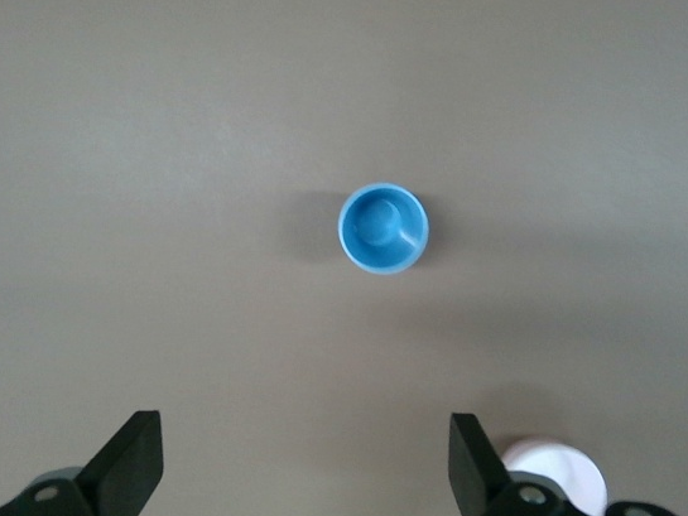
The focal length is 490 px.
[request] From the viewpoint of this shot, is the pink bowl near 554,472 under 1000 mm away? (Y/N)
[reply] Y
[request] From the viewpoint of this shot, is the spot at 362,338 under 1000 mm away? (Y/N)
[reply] Y
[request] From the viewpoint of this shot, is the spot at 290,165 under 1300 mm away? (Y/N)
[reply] Y
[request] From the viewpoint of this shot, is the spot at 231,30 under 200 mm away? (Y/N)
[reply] N
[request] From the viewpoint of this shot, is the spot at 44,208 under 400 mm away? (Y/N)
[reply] N
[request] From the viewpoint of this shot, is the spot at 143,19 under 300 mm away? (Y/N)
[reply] N
